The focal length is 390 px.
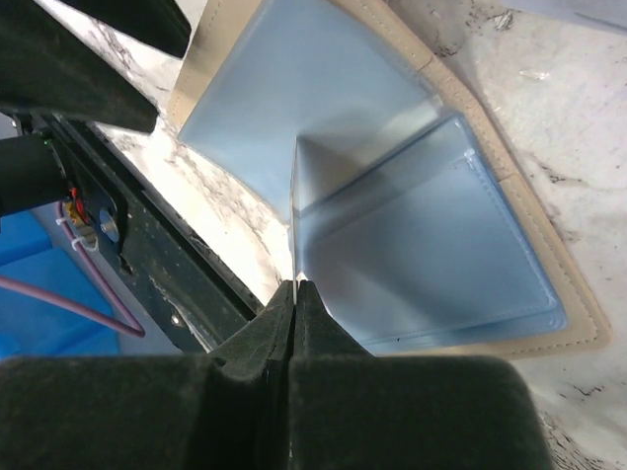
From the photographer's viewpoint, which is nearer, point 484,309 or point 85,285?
point 484,309

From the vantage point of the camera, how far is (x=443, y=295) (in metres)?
0.137

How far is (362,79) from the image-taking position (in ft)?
0.411

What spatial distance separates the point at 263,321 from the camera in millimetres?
99

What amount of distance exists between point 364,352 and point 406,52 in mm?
89

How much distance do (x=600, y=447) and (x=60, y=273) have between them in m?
0.525

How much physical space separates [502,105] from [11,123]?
49.6cm

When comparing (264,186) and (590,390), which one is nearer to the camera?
(590,390)

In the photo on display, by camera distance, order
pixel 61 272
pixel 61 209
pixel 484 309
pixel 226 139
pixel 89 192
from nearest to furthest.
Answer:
pixel 484 309, pixel 226 139, pixel 89 192, pixel 61 209, pixel 61 272

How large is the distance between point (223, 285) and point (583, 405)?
0.213 m

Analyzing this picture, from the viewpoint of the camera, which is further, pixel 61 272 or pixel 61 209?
pixel 61 272

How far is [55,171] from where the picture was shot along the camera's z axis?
34.0 centimetres

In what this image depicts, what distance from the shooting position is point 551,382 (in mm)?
132

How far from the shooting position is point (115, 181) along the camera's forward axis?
318 millimetres

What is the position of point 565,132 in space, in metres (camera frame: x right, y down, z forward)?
(0.068, -0.027, 0.103)

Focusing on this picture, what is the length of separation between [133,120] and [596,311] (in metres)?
0.149

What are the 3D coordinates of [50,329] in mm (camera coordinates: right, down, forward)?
(-281, 101, 411)

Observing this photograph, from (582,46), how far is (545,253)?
0.057m

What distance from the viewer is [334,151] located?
0.468 feet

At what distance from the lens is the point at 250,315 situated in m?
0.264

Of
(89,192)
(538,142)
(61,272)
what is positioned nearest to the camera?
(538,142)

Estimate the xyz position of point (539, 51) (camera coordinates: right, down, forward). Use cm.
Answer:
(5.9, -4.8, 10.0)

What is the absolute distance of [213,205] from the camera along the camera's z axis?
0.230 meters
